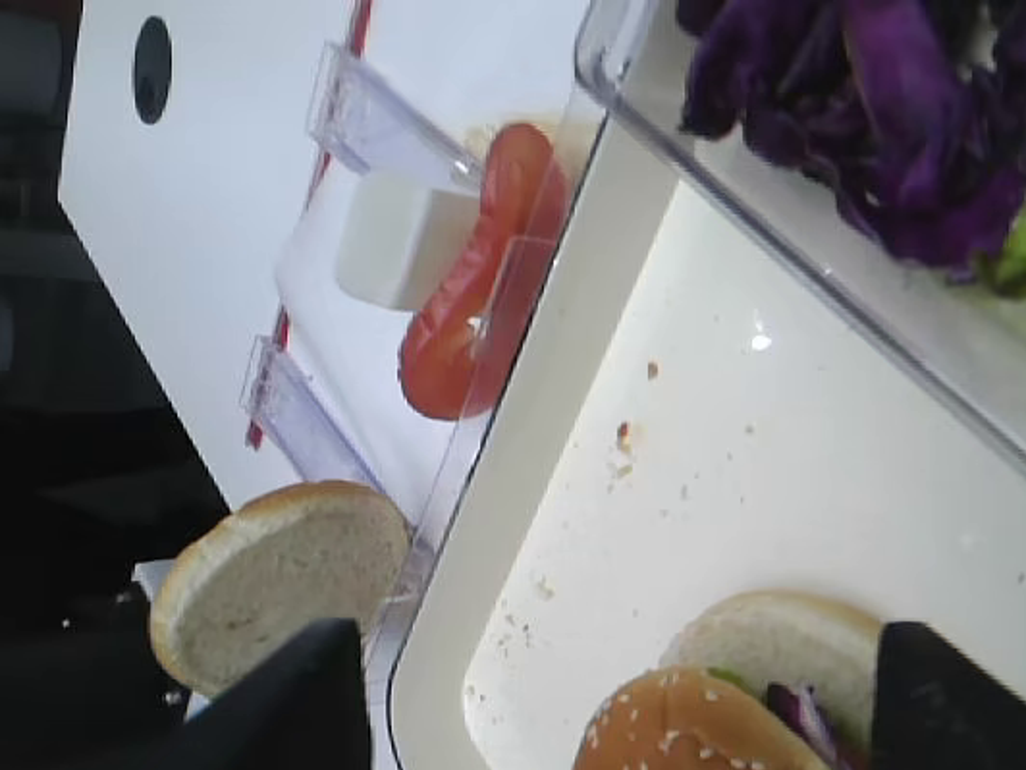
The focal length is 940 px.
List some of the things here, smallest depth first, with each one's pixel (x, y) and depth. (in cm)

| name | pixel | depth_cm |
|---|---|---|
| bread bun half | [764, 637] | 21.9 |
| red tomato slice | [458, 352] | 27.7 |
| bread bun half | [290, 558] | 31.0 |
| clear plastic container | [357, 120] | 37.2 |

